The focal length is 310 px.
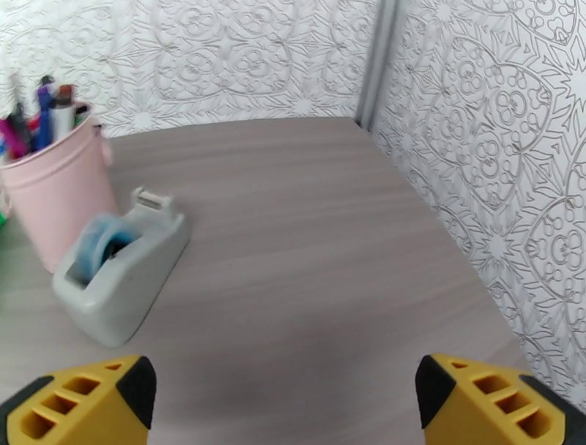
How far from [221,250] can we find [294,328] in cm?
8.7

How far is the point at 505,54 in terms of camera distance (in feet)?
0.730

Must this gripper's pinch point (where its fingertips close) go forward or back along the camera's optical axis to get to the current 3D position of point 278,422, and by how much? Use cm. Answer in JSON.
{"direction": "forward", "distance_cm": 6.6}

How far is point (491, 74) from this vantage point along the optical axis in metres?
0.252

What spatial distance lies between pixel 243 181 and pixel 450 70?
292 mm

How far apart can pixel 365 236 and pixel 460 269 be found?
0.326 ft

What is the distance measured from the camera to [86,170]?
17.6 cm

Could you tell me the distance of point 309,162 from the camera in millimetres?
349

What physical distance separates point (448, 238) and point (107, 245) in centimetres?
29.8

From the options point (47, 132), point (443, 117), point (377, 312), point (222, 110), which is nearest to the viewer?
point (47, 132)

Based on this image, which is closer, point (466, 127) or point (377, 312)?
point (377, 312)

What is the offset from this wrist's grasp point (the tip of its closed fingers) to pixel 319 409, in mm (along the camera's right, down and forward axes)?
(15, 63, 74)

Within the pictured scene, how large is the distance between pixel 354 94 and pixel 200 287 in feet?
1.334

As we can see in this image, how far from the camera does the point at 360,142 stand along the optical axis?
401 mm

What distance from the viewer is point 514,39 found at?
0.203 m

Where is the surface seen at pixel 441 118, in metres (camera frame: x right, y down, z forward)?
(0.196, -0.140, 0.349)

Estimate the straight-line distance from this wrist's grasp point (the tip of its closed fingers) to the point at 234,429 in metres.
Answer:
0.099

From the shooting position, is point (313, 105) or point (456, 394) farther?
point (313, 105)

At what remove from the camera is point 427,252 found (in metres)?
0.266

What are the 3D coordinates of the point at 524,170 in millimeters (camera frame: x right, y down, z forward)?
(245, -58, 246)

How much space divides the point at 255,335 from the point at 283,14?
396 millimetres

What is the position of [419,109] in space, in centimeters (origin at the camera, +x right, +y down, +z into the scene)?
(18.2, -16.5, 38.6)

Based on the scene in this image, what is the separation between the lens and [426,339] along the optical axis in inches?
7.98

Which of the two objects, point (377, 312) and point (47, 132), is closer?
point (47, 132)

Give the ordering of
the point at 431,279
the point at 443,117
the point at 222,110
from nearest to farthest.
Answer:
the point at 431,279
the point at 443,117
the point at 222,110

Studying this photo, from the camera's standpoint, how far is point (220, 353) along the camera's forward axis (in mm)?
184

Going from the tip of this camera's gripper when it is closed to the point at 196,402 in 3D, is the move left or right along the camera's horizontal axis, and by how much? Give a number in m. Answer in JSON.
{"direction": "left", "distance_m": 0.060}
